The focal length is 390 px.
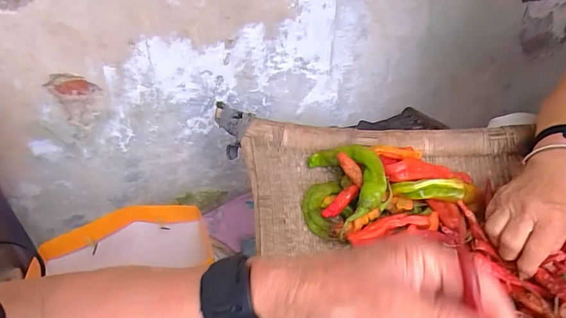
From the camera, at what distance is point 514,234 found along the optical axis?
0.392m

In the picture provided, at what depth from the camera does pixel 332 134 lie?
1.889 ft

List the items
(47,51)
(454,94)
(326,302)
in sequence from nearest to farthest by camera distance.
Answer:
1. (326,302)
2. (47,51)
3. (454,94)

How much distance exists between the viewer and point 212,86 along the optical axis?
0.770m

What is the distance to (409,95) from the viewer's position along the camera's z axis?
3.146 ft

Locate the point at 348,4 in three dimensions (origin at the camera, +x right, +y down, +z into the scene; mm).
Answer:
(128, -301, 755)

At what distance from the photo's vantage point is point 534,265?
0.386m

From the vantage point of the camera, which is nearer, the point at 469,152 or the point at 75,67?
the point at 469,152

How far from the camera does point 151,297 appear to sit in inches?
10.11

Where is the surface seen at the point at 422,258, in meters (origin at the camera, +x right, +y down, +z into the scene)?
(0.079, 0.056, 0.219)

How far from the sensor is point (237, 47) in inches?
29.79

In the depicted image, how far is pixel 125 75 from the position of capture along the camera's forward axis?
27.05 inches

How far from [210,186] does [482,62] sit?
78.7cm

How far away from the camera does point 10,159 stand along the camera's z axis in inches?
25.47

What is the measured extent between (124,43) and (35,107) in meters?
0.179

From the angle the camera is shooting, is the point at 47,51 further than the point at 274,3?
No

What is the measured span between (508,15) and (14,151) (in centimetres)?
111.3

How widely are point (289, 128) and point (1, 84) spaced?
451 millimetres

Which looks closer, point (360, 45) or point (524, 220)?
point (524, 220)

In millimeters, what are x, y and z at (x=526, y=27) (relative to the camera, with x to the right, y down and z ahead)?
(647, -349, 1029)

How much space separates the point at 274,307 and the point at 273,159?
0.361 meters

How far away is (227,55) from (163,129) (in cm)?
19.2

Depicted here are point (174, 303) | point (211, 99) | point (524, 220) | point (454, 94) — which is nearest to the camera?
point (174, 303)
